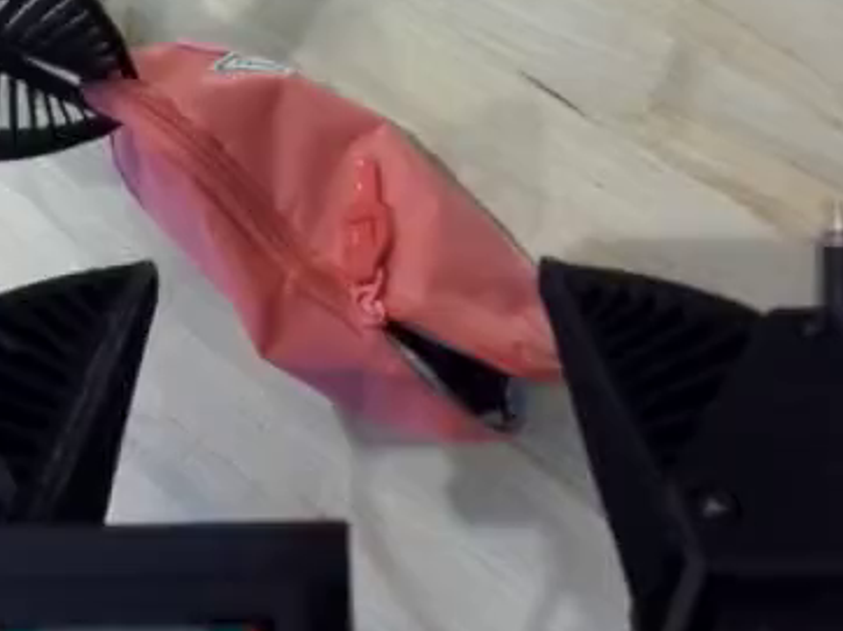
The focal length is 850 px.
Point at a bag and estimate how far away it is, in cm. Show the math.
Location: (364, 264)
Opposite edges: (241, 315), (412, 144)
Apparent size = √((412 − 241)² + (315 − 144)²) = 242 px
Actual size ≈ 9.3 cm
Distance = focal length × actual size ÷ apparent size = 850 × 9.3 ÷ 242 = 32.7 cm
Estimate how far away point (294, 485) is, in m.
0.381
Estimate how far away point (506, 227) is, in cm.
36.5
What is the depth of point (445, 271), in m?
0.302
